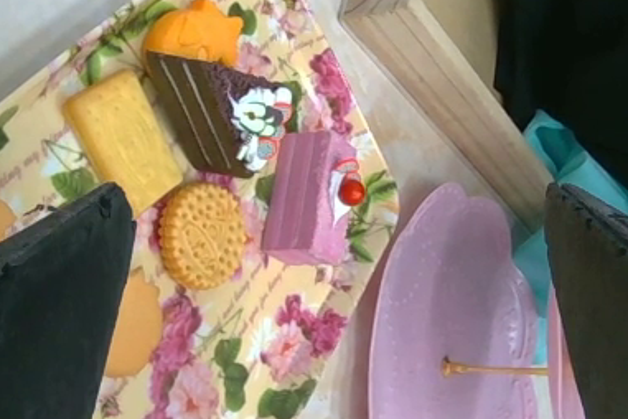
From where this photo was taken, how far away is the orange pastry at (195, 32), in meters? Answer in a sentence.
The range from the camera to the orange pastry at (195, 32) is 0.324 meters.

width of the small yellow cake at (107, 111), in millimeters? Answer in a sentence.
The real width of the small yellow cake at (107, 111) is roughly 32 millimeters.

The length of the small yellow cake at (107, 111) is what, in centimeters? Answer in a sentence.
Measured along its longest side, the small yellow cake at (107, 111) is about 5.5 centimeters.

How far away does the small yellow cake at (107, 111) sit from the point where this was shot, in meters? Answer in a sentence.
Looking through the camera, the small yellow cake at (107, 111) is about 0.287 meters away.

